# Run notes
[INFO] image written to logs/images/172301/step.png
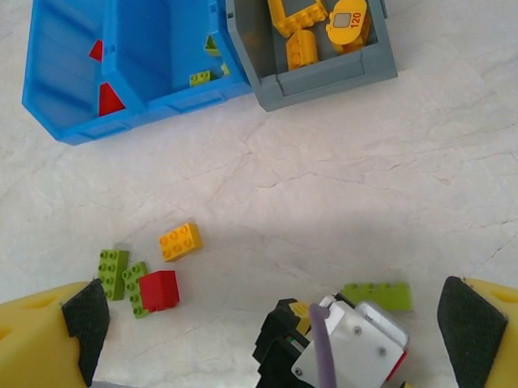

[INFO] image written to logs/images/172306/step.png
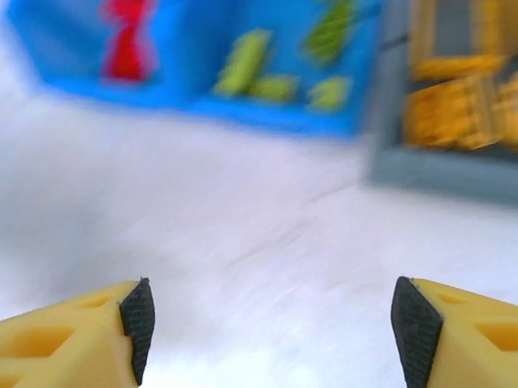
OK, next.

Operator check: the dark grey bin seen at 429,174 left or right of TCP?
right

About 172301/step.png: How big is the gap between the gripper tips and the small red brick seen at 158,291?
around 40.5 centimeters

